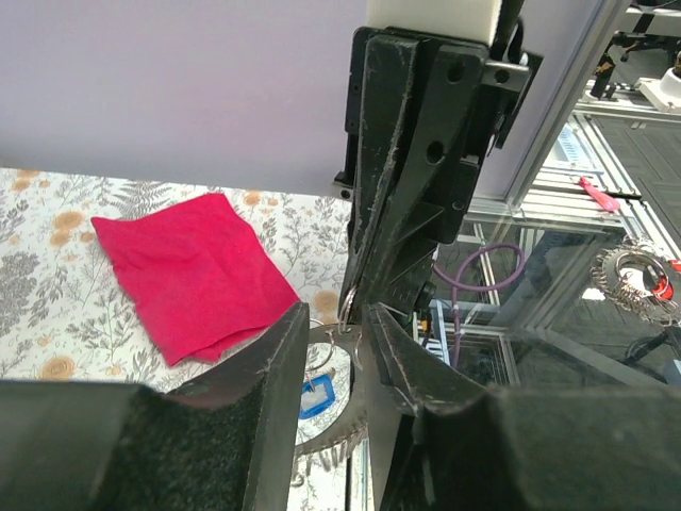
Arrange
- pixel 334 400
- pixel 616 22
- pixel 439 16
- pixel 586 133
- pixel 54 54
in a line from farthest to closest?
1. pixel 586 133
2. pixel 54 54
3. pixel 616 22
4. pixel 334 400
5. pixel 439 16

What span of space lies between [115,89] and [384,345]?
76.8 centimetres

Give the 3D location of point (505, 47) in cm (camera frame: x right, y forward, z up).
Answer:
(7.5, 18.9, 9.8)

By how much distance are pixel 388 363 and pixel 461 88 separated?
12.8 cm

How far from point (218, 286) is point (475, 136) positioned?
457 mm

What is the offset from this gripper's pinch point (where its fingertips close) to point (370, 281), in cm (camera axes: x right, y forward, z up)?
(1.5, 2.5, 1.0)

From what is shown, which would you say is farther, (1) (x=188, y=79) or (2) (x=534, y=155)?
(2) (x=534, y=155)

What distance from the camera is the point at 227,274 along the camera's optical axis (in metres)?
0.602

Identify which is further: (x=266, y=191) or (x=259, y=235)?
(x=266, y=191)

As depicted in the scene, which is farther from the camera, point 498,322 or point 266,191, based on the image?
point 266,191

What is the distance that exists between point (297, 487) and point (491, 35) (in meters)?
0.454

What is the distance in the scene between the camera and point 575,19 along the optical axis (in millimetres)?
574

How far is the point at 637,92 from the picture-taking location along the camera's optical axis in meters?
1.157

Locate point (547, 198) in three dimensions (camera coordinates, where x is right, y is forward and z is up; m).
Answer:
(0.413, 0.832, 0.126)

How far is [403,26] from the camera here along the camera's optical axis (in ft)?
0.596

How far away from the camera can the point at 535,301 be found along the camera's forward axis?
83.3cm

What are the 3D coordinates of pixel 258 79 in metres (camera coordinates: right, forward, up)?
(-0.138, 0.667, 0.294)

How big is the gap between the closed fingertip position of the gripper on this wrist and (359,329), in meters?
0.035

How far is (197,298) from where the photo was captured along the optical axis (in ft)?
1.849

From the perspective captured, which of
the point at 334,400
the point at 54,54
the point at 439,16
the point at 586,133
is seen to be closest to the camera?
the point at 439,16

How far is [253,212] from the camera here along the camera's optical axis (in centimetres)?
72.9

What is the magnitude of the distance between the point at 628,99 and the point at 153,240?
49.25 inches

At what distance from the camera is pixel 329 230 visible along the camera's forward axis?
71.5 centimetres

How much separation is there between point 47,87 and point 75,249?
11.33 inches

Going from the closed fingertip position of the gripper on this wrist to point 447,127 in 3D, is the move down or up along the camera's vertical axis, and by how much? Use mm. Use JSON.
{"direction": "up", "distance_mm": 75}

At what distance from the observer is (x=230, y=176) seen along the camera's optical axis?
80.6 cm

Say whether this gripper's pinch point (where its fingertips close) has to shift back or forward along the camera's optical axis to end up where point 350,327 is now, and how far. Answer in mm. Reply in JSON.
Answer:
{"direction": "forward", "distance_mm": 36}
